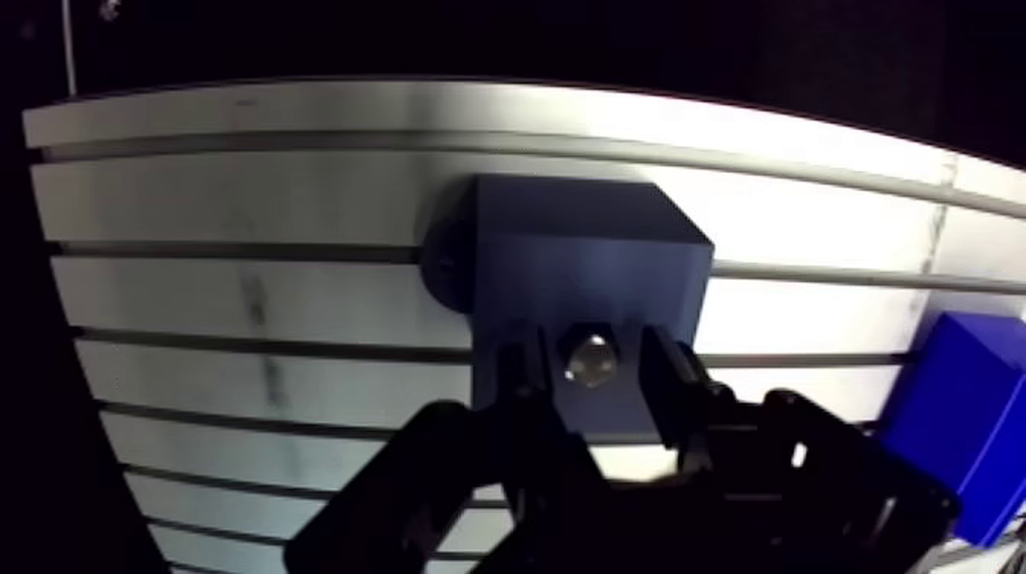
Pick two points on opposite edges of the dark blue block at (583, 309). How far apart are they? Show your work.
Actual span ≈ 7.4 cm
Edges: (473, 303), (699, 316)
Apparent span = √((699 − 473)² + (316 − 303)²) = 226 px
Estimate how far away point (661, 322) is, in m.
0.184
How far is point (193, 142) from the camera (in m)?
0.228
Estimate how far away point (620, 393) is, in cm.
19.2
